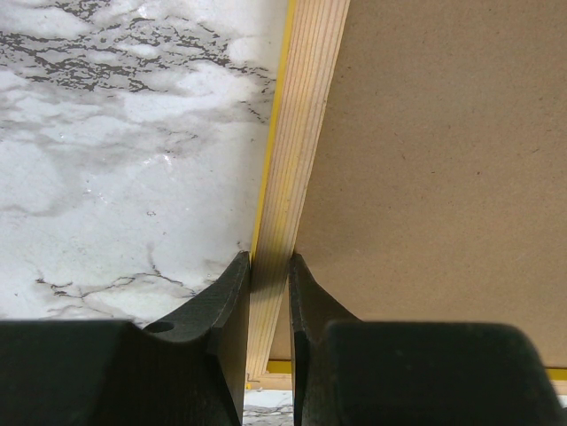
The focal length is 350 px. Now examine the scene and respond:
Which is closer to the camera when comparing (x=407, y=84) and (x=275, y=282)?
(x=407, y=84)

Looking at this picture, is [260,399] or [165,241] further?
[260,399]

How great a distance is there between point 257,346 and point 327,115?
0.11m

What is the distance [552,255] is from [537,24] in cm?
10.5

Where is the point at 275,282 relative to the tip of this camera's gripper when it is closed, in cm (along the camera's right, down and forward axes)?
(0.2, 0.9, -0.3)

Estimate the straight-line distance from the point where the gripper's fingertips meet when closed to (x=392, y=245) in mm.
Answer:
53

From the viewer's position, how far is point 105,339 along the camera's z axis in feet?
0.11

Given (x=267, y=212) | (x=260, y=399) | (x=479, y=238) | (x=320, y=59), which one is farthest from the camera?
(x=260, y=399)

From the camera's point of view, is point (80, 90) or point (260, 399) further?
point (260, 399)

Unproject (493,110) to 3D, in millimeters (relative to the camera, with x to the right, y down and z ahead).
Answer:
(74, -38, 122)

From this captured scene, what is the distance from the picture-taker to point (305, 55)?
0.10 metres

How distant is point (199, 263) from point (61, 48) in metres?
0.10

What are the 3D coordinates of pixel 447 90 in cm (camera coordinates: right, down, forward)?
(5.5, -4.3, 11.8)

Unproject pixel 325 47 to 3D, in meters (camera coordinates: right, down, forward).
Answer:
(0.011, -0.050, 0.101)

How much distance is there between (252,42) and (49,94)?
7.2 centimetres

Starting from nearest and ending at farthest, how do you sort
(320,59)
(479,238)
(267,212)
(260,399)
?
(320,59), (267,212), (479,238), (260,399)

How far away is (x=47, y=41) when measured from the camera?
0.11 metres

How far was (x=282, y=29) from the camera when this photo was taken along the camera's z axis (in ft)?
0.37

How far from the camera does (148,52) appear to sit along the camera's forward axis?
0.371ft

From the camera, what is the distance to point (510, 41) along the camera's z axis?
0.364ft

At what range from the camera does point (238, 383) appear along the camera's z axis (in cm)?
9.7

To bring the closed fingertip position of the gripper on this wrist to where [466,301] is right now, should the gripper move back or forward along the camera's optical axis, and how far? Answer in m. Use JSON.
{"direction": "forward", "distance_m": 0.024}

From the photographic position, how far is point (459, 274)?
0.535 feet

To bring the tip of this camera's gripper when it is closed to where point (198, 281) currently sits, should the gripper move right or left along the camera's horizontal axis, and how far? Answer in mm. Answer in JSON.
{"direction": "left", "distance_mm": 36}

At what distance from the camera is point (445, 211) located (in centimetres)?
14.4

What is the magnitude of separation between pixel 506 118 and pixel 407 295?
0.09 m

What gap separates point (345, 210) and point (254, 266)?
0.141ft
